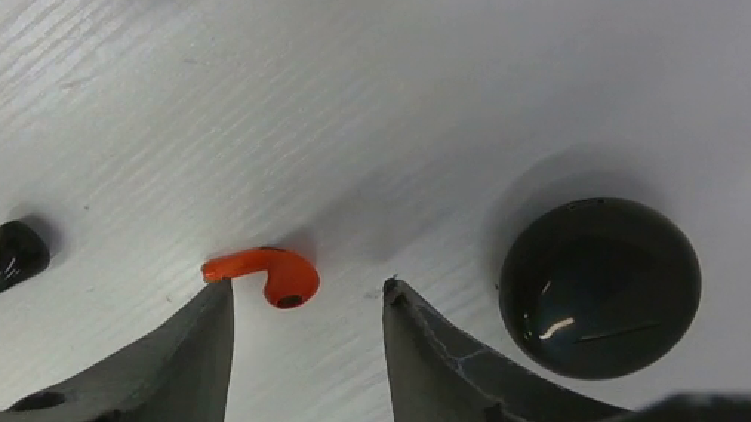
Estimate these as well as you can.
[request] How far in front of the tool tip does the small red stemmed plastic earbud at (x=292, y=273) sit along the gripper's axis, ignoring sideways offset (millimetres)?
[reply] 8
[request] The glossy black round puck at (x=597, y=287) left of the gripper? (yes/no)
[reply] no
